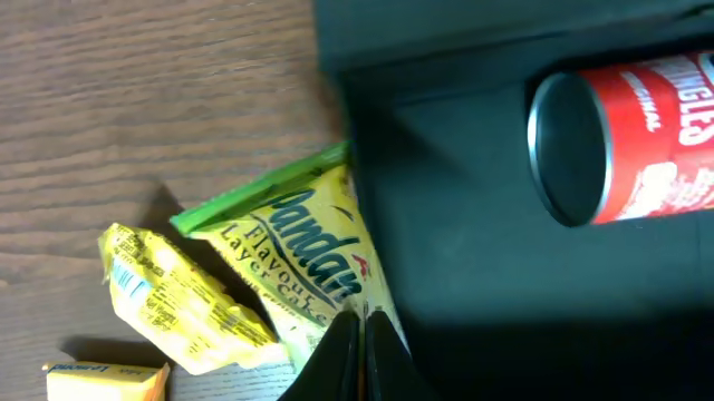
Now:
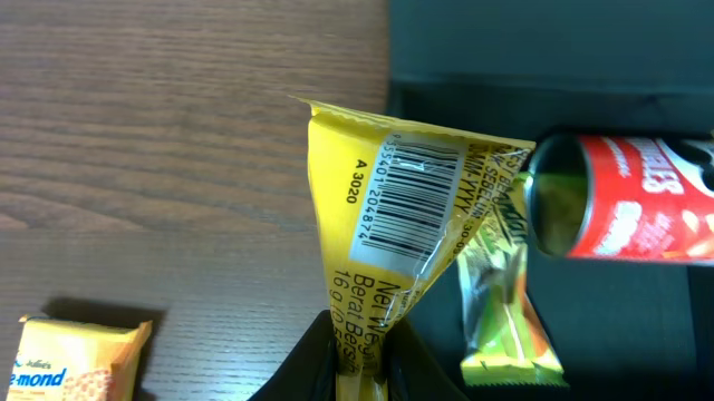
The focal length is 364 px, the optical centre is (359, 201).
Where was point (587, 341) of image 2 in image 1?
[613, 290]
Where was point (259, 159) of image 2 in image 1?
[215, 164]
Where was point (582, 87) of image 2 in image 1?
[589, 20]
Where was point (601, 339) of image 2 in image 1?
[630, 285]
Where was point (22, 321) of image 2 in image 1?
[45, 369]
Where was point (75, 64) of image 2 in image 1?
out of view
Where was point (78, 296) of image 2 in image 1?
[83, 340]
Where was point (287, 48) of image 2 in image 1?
[208, 16]
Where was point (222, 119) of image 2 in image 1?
[161, 126]
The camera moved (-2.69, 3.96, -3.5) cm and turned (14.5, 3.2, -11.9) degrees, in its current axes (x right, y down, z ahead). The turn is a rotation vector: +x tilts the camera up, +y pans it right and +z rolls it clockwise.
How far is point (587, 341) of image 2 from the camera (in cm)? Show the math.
Same point in image 1: (613, 290)
Lens distortion: small
With the camera's turn undone = (613, 290) rotated by (-14.5, -3.2, 11.9) degrees = (577, 446)
Shift in y = 446 - 341 = 105 px
Pixels from centre = 446 - 201 = 245 px
Depth = (focal length × move down - pixels from centre × move ahead) / shift = (364 × 3.96 - 245 × (-3.5)) / 105 = (1441.44 - (-857.5)) / 105 = 2298.94 / 105 = 21.9 cm
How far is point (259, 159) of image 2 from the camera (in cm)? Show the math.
Same point in image 1: (215, 164)
Lens distortion: small
With the camera's turn undone = (215, 164) rotated by (-14.5, -3.2, 11.9) degrees = (193, 224)
Shift in x = 193 - 259 = -66 px
Pixels from centre = 193 - 359 = -166 px
Depth = (focal length × move right - pixels from centre × move ahead) / shift = (364 × (-2.69) - (-166) × (-3.5)) / (-66) = (-979.16 - 581) / (-66) = -1560.16 / (-66) = 23.6 cm
